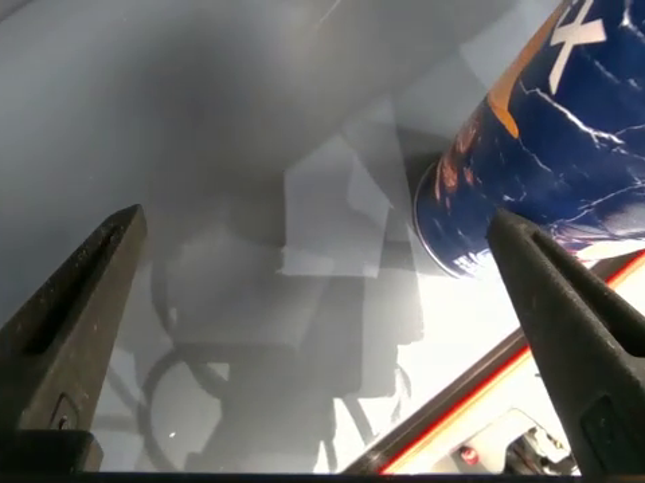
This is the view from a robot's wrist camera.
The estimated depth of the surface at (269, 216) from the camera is 201 mm.
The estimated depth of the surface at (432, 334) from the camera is 196 mm.
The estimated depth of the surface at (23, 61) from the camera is 212 mm.
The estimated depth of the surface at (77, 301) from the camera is 85 mm.
